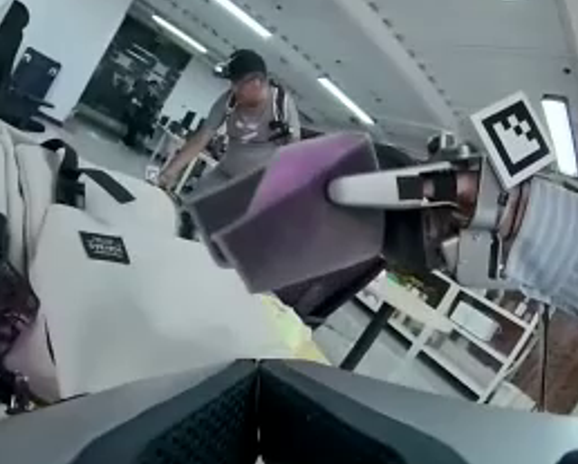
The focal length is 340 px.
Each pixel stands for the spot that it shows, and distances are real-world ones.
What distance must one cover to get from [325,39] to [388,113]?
5.010ft

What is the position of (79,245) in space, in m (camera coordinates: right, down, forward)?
(-0.163, 0.013, 0.237)

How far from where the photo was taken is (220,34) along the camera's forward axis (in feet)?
13.68

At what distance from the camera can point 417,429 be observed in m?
0.07

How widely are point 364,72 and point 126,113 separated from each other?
10.844 ft

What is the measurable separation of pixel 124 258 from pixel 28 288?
83 mm

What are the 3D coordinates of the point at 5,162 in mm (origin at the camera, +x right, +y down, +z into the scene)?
(-245, -56, 232)

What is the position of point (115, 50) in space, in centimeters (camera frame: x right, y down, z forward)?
(-236.4, -248.0, 388.3)

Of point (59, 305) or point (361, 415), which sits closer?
point (361, 415)

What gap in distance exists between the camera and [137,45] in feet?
12.97

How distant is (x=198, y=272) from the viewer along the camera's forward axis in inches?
13.74

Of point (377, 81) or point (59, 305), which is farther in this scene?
point (377, 81)

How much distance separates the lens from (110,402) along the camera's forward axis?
0.08m

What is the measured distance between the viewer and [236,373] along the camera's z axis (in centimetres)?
10.1

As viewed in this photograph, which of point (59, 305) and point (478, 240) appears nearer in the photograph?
point (59, 305)

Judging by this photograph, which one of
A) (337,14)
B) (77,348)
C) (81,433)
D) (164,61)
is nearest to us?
(81,433)

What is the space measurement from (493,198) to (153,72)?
489.2cm

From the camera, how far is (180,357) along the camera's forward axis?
23.9cm

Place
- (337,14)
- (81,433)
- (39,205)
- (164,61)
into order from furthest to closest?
(164,61) → (337,14) → (39,205) → (81,433)

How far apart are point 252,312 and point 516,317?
155.90 inches

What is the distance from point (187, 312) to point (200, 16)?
16.128 ft

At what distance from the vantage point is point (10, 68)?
158.9 cm

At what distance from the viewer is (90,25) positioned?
12.757 feet
